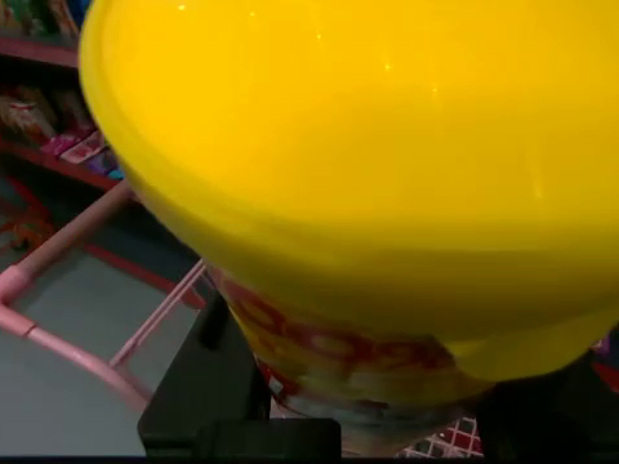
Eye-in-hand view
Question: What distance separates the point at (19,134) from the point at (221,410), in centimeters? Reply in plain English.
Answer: The vector from the point at (19,134) to the point at (221,410) has a length of 182.9 centimeters.

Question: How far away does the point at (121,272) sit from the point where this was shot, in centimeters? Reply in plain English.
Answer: The point at (121,272) sits 170.0 centimeters from the camera.

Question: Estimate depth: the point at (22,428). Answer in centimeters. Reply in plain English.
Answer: Along the camera's viewing axis, the point at (22,428) is 130.8 centimeters out.

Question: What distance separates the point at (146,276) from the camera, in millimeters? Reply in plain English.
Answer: The camera is separated from the point at (146,276) by 1578 millimeters.

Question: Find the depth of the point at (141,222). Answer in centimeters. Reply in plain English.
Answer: The camera is separated from the point at (141,222) by 171.3 centimeters.

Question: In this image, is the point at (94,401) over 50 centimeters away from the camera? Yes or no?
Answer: yes

